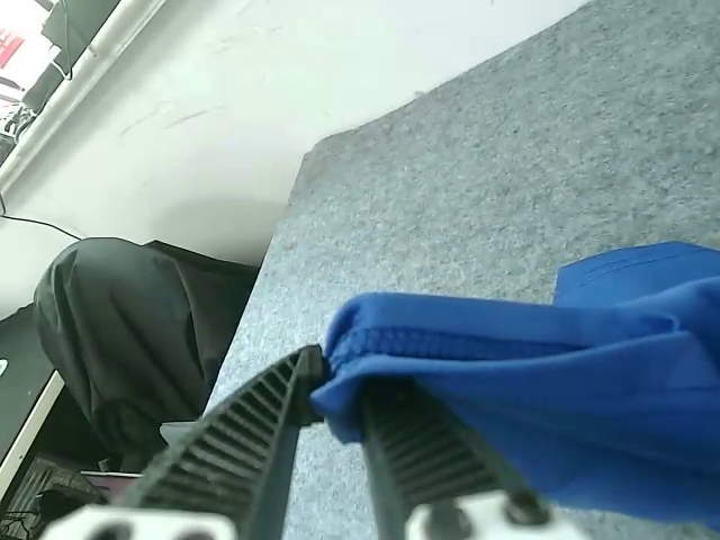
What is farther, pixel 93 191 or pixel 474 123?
pixel 93 191

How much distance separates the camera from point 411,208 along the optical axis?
464mm

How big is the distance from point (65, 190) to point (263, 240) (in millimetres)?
375

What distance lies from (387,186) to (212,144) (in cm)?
35.3

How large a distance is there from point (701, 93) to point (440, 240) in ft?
0.645

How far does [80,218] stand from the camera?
100.5 centimetres

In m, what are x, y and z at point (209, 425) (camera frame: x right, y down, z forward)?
(-0.029, 0.030, 0.100)

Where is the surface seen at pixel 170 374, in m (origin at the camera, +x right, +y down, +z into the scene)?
(-0.262, 0.144, 0.712)

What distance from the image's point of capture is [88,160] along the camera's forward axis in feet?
2.778

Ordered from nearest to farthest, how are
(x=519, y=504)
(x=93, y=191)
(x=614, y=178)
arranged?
(x=519, y=504) < (x=614, y=178) < (x=93, y=191)

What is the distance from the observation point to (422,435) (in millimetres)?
99

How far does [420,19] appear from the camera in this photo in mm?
507

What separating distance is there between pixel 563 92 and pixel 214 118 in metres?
0.470

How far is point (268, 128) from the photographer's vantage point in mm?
692

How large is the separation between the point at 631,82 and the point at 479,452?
0.367m

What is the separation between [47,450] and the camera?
0.982m

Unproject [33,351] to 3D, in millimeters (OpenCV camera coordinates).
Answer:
(-723, 180, 1134)

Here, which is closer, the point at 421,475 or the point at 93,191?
the point at 421,475

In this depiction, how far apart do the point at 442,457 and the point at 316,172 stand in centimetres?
57.4

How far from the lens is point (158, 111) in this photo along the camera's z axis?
0.717m

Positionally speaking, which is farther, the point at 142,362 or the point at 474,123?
the point at 142,362

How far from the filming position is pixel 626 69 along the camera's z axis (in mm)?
376

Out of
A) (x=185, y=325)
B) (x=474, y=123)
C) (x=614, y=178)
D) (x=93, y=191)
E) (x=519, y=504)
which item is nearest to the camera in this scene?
(x=519, y=504)
